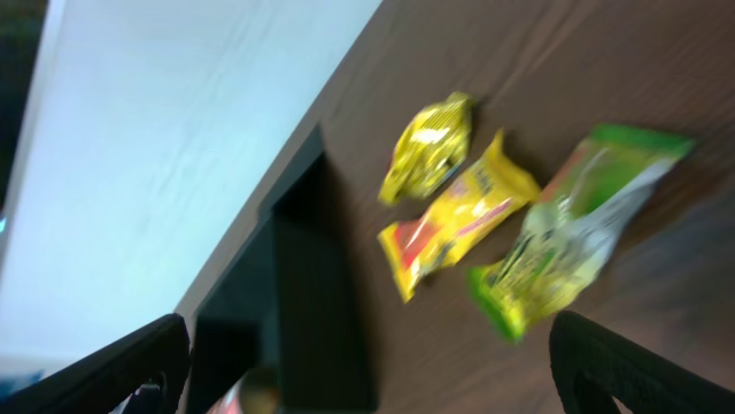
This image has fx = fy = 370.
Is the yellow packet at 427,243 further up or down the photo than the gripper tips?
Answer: up
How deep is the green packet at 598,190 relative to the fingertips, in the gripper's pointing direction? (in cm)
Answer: 9.8 cm
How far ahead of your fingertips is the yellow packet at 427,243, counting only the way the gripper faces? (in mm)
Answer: 156 mm
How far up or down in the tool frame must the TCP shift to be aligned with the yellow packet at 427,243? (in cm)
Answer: down: 6.2 cm
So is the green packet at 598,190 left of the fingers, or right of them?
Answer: right
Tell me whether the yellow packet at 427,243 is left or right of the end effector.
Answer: right
